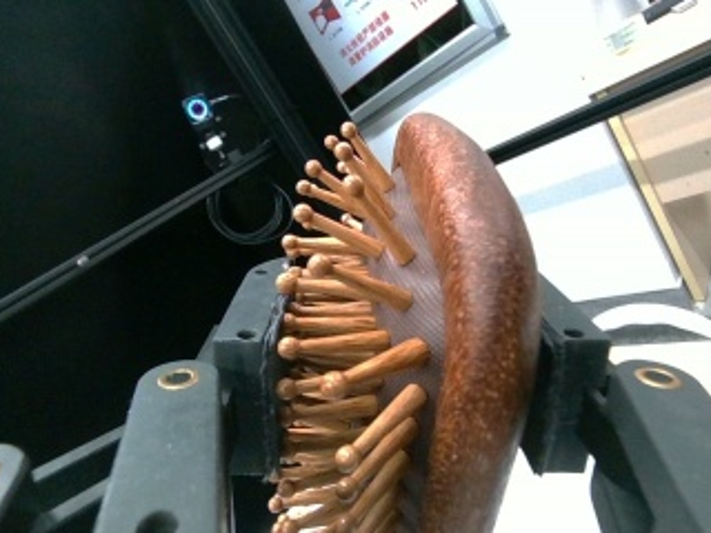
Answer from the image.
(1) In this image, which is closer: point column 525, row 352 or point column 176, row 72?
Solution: Point column 525, row 352.
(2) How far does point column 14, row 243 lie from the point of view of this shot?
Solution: About 3.6 feet.
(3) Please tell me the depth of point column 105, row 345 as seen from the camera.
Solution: About 3.9 feet.
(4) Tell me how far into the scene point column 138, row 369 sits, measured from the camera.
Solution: About 4.0 feet.
